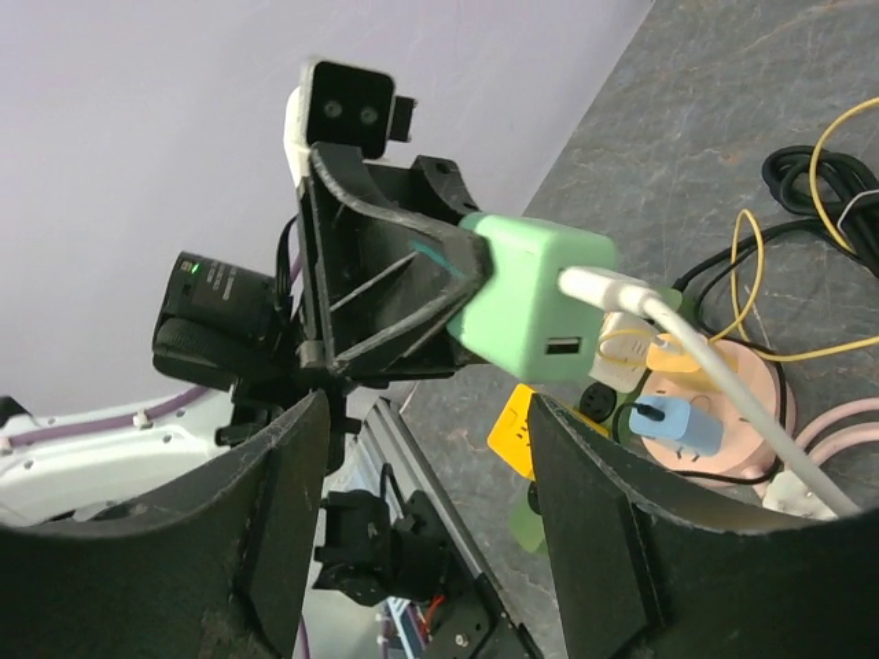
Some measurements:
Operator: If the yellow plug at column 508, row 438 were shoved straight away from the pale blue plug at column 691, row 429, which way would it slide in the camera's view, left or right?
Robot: left
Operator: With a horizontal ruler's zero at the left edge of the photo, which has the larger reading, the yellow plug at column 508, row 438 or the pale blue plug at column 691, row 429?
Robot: the pale blue plug
